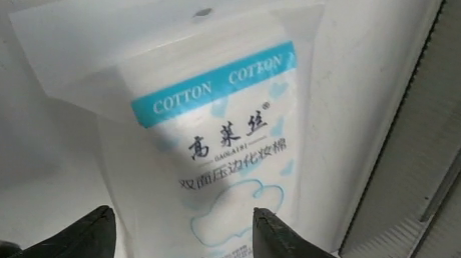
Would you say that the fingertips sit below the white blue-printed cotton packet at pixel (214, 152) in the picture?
Yes
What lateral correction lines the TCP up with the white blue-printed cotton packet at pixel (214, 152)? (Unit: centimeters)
Right by 1.2 cm
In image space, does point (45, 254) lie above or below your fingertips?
Below
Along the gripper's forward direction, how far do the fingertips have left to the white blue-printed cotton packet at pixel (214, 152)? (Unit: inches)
Around 0.7 in
